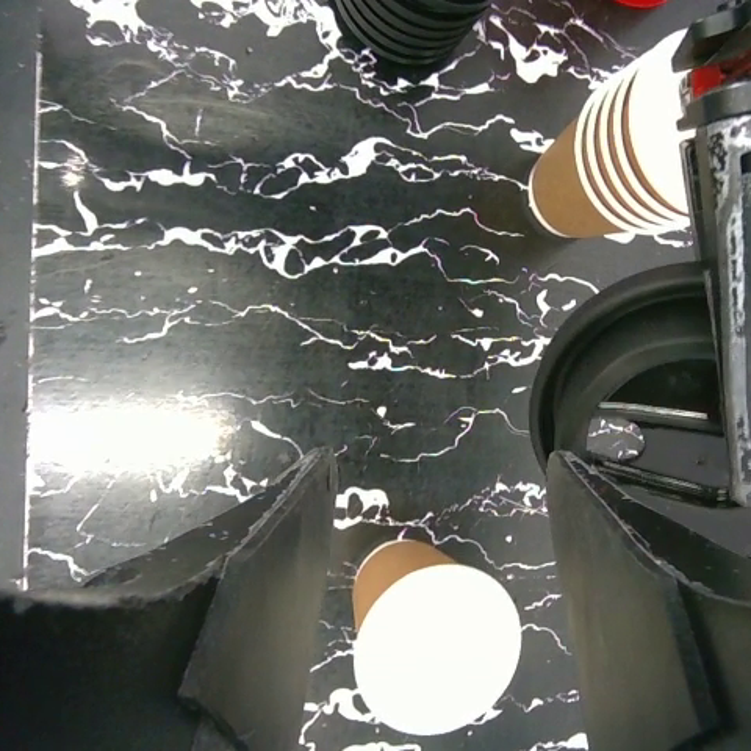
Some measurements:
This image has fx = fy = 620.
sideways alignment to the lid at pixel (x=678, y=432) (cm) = 5.9 to the right
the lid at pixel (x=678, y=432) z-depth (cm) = 15.1
